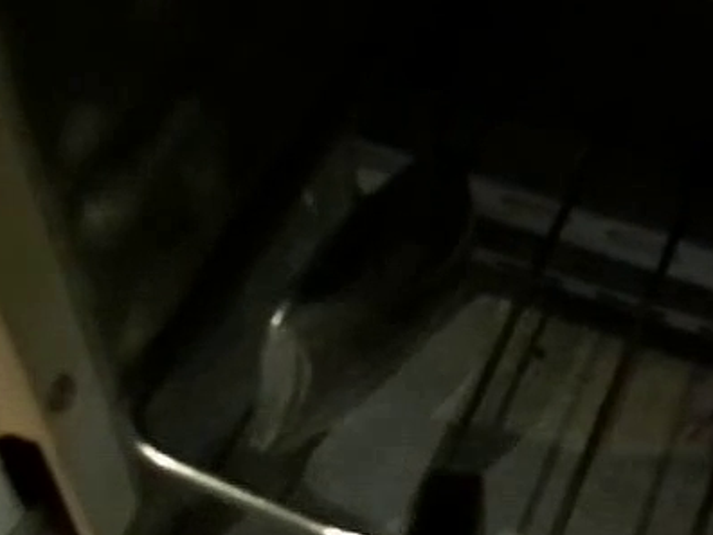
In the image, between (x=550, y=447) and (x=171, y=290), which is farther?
(x=550, y=447)

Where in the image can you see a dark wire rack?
(665, 503)

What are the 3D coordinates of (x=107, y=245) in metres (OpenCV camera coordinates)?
(-0.033, -0.002, 0.190)

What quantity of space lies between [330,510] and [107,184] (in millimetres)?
94

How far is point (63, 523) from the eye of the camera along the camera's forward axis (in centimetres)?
21.8

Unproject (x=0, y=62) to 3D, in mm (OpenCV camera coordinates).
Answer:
(-38, -22, 157)

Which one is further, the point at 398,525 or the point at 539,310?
the point at 539,310

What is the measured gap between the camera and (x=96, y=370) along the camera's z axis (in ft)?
0.653

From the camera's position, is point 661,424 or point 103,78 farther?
point 661,424

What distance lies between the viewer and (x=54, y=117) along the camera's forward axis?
16.9cm

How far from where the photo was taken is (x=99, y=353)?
0.198 metres

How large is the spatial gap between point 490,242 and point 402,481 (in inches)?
2.09

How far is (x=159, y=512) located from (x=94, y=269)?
63 millimetres

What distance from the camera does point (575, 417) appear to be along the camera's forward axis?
26.5cm

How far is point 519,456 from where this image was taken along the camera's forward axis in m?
0.259

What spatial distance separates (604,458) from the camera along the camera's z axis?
0.258 meters

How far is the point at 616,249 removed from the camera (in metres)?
0.264

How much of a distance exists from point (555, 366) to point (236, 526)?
0.239 ft
